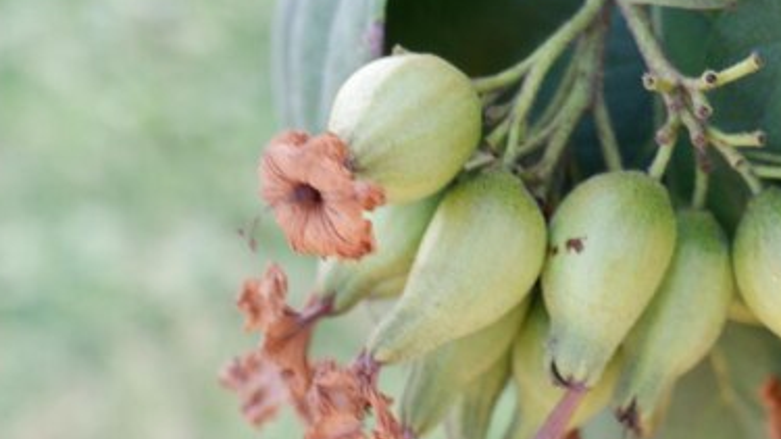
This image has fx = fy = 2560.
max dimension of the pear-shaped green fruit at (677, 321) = 3.3 centimetres.
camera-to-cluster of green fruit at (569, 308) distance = 37.0 centimetres.
